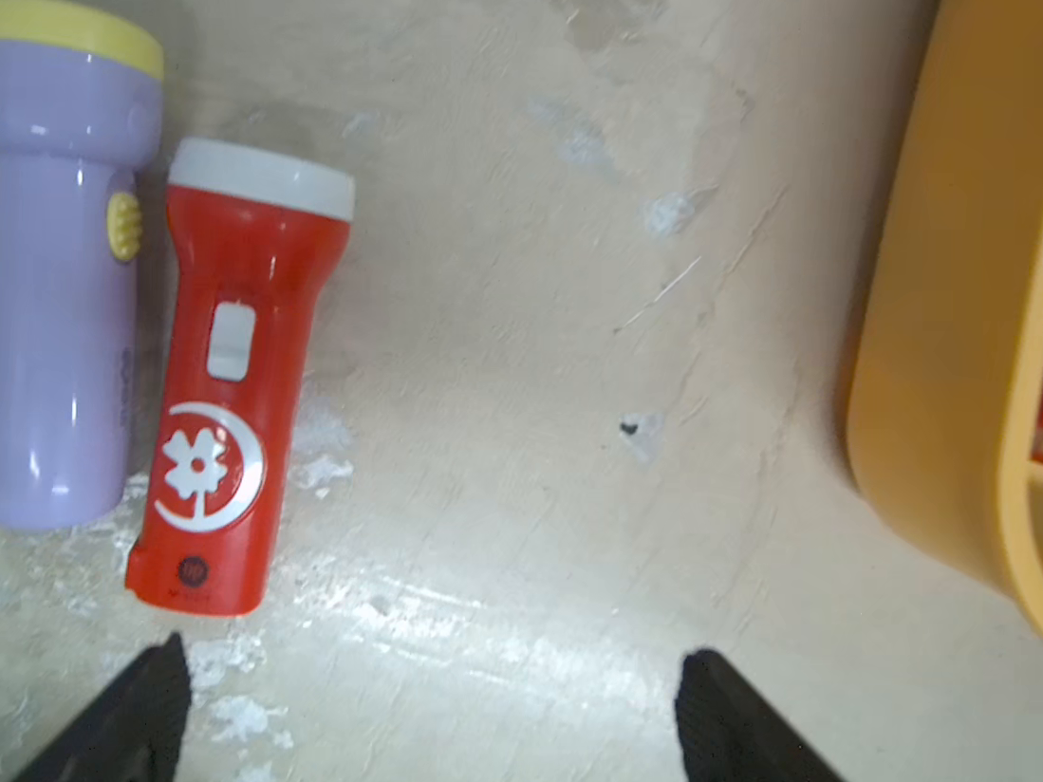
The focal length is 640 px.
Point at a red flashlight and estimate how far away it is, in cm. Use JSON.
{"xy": [261, 211], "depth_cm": 15.2}
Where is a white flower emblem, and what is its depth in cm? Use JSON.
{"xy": [197, 472], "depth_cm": 16.2}
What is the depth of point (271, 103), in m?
0.196
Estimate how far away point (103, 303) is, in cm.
16.0
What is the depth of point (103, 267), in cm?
15.9
